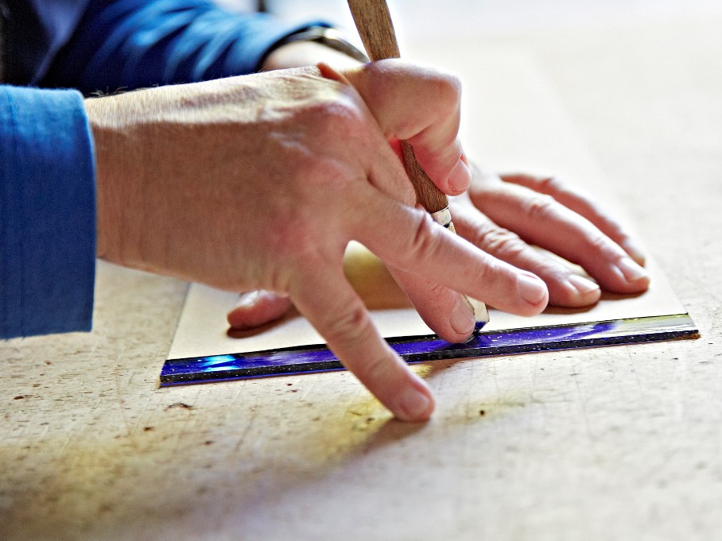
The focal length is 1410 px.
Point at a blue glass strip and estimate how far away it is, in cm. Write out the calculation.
Location: (430, 349)
Edges: (160, 377), (692, 326)
Span in the image = sqrt((692 - 160)**2 + (377 - 326)**2) = 534 px
Physical span ~ 21.9 cm
Distance = focal length * physical span / span in the image = 1410 * 21.9 / 534 = 57.8 cm
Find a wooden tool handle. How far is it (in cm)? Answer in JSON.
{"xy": [388, 49], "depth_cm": 56.2}
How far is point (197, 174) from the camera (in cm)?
51.7
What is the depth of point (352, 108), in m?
0.537
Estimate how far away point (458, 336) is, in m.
0.576
